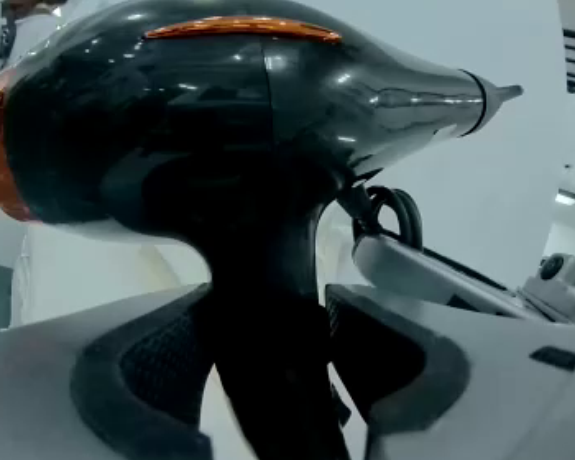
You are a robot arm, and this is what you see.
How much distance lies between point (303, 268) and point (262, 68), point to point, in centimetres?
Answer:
approximately 7.7 centimetres
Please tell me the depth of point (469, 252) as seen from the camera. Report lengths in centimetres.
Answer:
approximately 39.6 centimetres
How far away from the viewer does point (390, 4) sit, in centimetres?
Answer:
approximately 57.6 centimetres
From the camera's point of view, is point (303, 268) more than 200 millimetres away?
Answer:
no
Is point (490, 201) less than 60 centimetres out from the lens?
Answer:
yes
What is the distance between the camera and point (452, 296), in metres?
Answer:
approximately 0.101 metres
